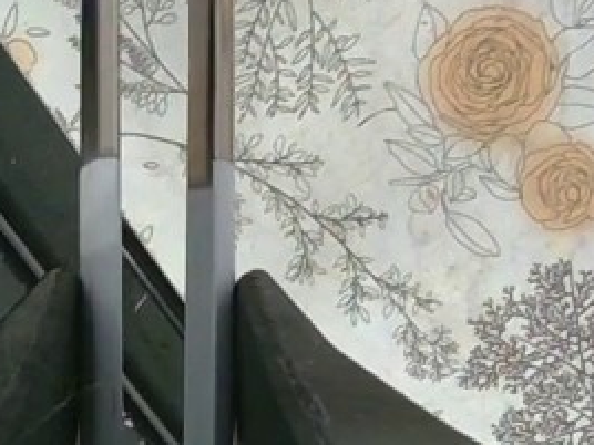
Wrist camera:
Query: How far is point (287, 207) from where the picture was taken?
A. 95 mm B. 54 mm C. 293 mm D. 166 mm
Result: C.
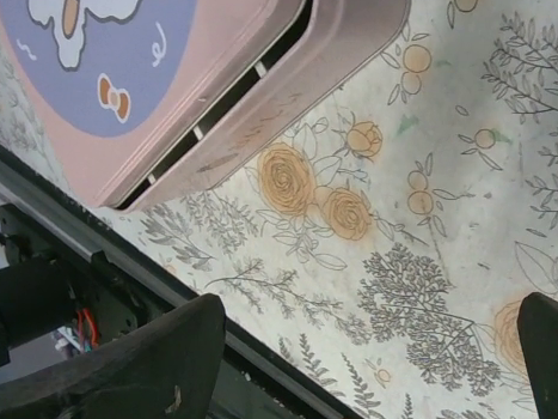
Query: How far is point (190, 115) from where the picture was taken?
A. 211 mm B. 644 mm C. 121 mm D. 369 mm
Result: A.
